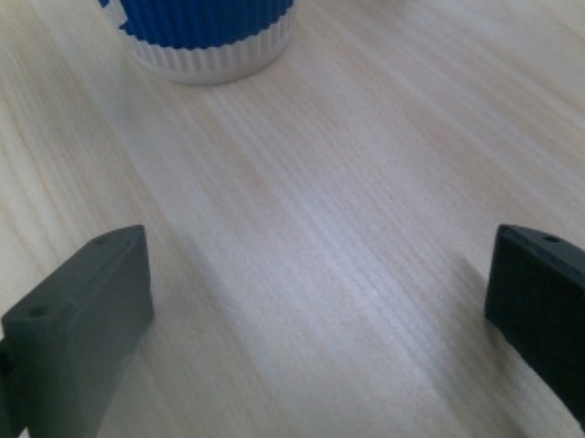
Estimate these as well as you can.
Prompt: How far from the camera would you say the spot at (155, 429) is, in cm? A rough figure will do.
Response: 9 cm

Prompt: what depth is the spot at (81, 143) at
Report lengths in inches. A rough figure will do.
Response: 5 in

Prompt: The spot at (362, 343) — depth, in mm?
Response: 99 mm

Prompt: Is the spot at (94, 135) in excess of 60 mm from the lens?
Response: yes

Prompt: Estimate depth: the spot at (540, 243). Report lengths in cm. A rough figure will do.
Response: 8 cm

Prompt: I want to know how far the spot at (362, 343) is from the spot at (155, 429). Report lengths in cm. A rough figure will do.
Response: 5 cm

